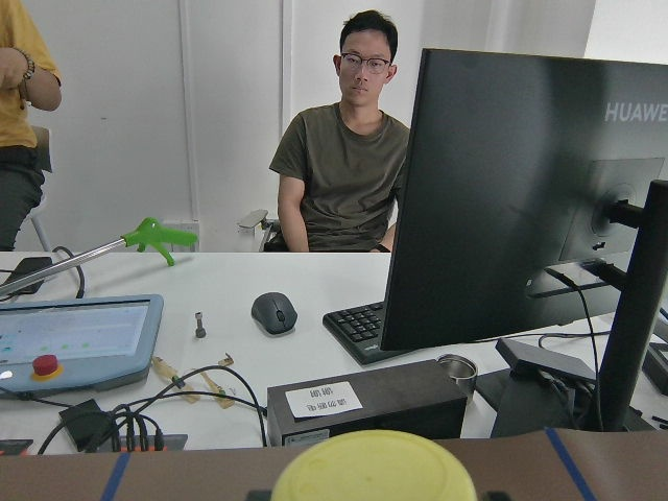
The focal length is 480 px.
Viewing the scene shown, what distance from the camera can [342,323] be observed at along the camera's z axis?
2.676ft

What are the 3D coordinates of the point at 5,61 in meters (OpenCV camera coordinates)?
(-0.847, -0.483, 1.232)

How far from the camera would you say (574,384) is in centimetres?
65.5

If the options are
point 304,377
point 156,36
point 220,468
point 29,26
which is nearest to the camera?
point 220,468

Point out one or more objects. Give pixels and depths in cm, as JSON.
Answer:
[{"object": "monitor", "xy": [522, 198], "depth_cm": 49.9}]

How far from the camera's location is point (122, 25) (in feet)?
6.52

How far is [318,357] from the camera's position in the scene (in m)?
0.75

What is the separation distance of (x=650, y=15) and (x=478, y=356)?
141.6 cm

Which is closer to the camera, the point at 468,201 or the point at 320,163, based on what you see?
the point at 468,201

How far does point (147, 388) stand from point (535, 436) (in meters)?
0.49

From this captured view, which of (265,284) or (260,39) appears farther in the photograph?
(260,39)

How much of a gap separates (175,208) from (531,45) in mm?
1674

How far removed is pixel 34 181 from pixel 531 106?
144.3 cm

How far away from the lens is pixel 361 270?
1040 millimetres

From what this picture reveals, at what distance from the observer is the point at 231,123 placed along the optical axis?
7.156ft

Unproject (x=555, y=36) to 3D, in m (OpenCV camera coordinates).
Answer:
(0.760, -0.734, 1.659)

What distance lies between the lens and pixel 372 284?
98.5cm

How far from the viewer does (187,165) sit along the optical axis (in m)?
2.23
